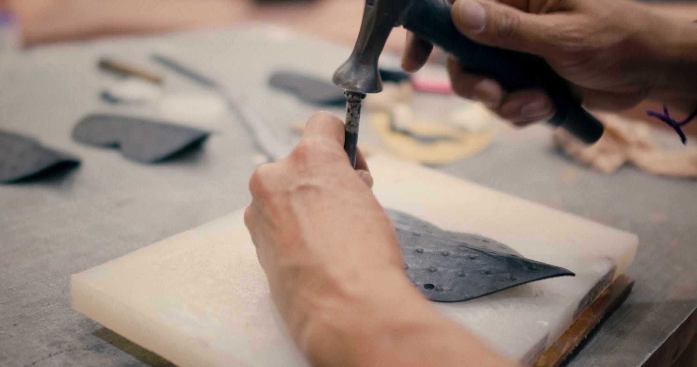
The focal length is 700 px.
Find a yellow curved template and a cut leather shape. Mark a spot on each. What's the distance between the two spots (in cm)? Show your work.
Yellow curved template: at (429, 149), depth ≈ 82.3 cm
Cut leather shape: at (462, 262), depth ≈ 48.7 cm
Offset in the image plane ≈ 9.7 cm
Depth offset = 82.3 - 48.7 = 33.6 cm
Distance = √(offset in the image plane² + depth offset²) = √(9.7² + 33.6²) = 35.0 cm
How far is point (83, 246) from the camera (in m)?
0.57
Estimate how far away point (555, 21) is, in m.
0.54
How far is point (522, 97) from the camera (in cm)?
58.6
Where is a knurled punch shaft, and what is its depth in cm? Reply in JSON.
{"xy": [352, 124], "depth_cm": 46.7}
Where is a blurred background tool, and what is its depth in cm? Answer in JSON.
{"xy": [237, 107], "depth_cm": 88.8}
